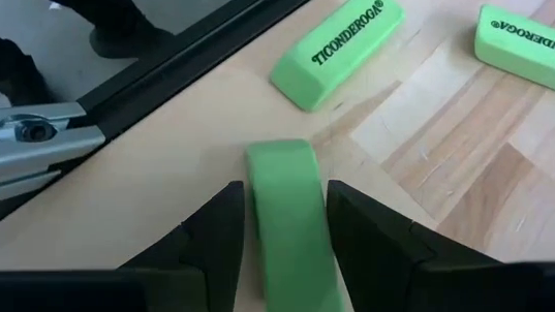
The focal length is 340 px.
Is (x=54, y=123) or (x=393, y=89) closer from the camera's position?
(x=54, y=123)

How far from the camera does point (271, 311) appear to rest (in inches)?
3.78

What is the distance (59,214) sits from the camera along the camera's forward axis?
10.0 cm

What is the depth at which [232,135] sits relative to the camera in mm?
117

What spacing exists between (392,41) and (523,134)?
0.063 metres

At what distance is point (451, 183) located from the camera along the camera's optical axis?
0.408 ft

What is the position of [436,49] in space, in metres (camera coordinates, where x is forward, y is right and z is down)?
(0.143, 0.067, -0.045)

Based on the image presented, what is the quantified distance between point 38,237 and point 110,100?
4.9 cm

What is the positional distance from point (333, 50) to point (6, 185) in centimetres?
11.2

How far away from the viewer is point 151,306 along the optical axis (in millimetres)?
37

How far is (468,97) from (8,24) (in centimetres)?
119.7

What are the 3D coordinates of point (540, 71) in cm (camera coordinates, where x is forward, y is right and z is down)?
(14.0, 10.6, -3.4)

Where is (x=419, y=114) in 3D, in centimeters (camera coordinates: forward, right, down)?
(13.1, 5.4, -1.6)

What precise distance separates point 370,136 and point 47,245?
112 millimetres

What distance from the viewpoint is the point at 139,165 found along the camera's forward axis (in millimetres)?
109

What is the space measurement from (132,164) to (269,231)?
0.163 ft

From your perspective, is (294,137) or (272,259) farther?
(294,137)

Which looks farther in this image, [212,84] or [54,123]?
[212,84]

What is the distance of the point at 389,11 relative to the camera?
0.133 meters

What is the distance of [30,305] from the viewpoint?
33 mm

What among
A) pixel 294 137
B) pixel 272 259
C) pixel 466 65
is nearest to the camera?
pixel 272 259

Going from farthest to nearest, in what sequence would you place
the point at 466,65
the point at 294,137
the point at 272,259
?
1. the point at 466,65
2. the point at 294,137
3. the point at 272,259

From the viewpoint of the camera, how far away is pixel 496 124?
0.136m
